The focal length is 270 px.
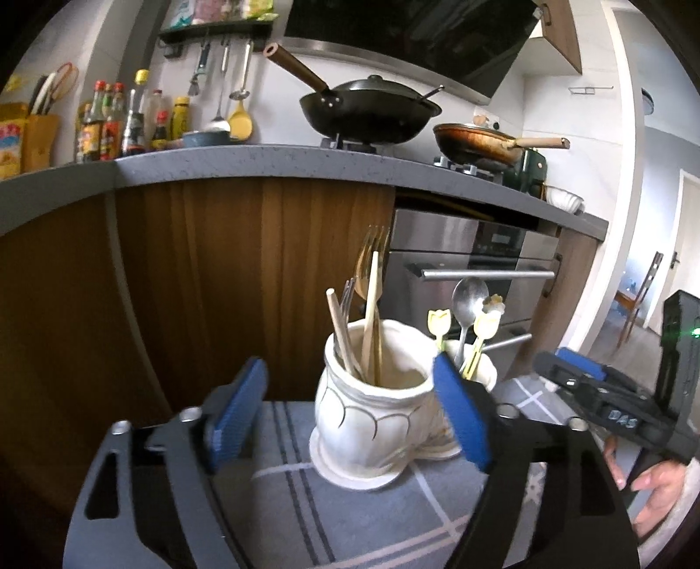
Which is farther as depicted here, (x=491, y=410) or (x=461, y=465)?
(x=461, y=465)

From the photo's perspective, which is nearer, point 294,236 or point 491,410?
point 491,410

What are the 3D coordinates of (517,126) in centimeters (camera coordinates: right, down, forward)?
(88.3, -85.9, 102.4)

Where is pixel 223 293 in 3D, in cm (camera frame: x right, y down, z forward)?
(-21.0, 0.7, 41.2)

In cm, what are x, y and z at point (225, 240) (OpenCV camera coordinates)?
(-19.1, -7.5, 37.6)

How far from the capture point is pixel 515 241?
57.6cm

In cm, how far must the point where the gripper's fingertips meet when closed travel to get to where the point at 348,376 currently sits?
3.4

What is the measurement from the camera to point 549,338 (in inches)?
35.35

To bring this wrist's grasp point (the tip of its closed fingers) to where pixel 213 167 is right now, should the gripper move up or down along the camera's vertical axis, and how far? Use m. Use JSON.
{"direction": "up", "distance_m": 0.197}

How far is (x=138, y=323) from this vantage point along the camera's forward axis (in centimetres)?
37.6

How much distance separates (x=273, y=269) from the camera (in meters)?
0.423

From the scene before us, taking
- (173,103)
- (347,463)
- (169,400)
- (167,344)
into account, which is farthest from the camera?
(173,103)

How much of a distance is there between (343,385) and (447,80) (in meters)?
1.169

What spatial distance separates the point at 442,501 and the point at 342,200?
0.427 meters

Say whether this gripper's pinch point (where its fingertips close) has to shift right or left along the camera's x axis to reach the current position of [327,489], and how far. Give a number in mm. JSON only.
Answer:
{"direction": "left", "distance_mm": 22}

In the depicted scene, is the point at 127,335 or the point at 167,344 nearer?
the point at 127,335

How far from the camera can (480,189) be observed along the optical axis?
17.44 inches

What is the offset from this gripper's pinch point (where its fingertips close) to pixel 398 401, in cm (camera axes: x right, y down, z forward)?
(3.0, 3.3, 2.2)

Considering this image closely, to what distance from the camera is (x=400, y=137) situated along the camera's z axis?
1.982ft

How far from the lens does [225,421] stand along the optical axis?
0.238 ft

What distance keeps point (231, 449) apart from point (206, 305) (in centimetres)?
39.6

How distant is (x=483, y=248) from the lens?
21.66 inches

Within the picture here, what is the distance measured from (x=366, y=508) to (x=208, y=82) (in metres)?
1.101

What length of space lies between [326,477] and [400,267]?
383 mm

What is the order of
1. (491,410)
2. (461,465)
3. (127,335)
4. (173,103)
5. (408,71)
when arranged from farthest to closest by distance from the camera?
(408,71)
(173,103)
(127,335)
(461,465)
(491,410)

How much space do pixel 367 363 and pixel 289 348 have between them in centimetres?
32.4

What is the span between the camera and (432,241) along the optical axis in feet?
1.632
